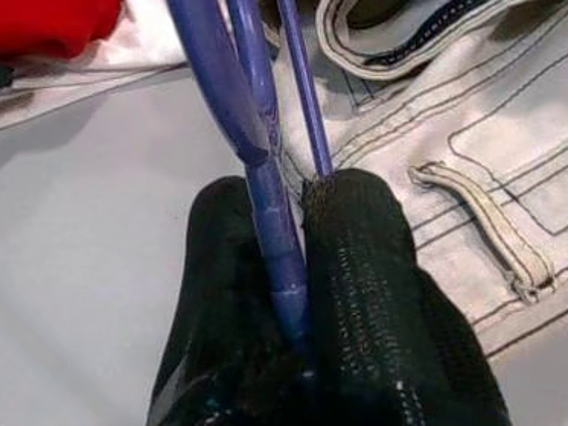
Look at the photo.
[INFO] depth of pixel x=335, y=29: 24.5cm
[INFO] spatial distance pixel x=558, y=28 to pixel x=335, y=29: 8.2cm
[INFO] farther target (pixel x=558, y=28, pixel x=475, y=277): Pixel x=558, y=28
